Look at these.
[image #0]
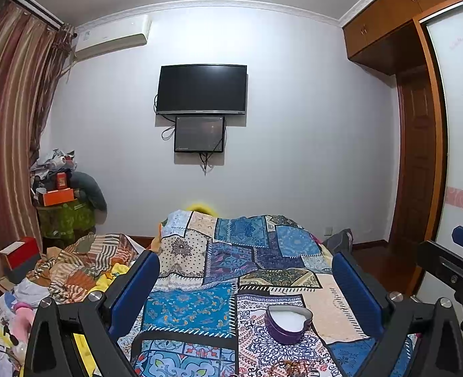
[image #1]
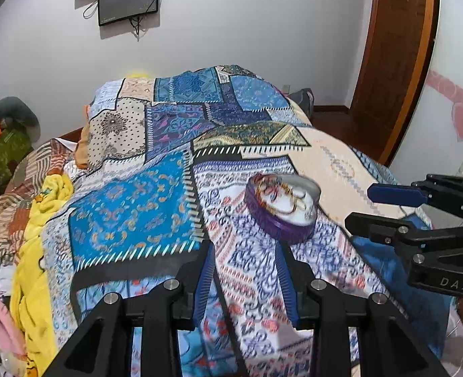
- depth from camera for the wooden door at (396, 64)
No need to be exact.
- About 113 centimetres.
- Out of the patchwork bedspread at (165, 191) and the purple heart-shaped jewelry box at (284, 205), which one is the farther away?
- The patchwork bedspread.
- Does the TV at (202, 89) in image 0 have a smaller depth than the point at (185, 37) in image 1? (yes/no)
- No.
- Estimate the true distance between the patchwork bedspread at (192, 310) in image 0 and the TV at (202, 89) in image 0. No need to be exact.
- About 157 centimetres.
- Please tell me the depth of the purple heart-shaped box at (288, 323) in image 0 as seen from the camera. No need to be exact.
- About 34 centimetres.
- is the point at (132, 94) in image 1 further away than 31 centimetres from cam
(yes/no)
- Yes.
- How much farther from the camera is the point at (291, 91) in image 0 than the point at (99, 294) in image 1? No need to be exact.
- 147 centimetres.
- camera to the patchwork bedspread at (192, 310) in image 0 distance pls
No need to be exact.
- About 41 centimetres.
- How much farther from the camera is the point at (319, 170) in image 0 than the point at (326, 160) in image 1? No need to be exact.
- 139 centimetres.
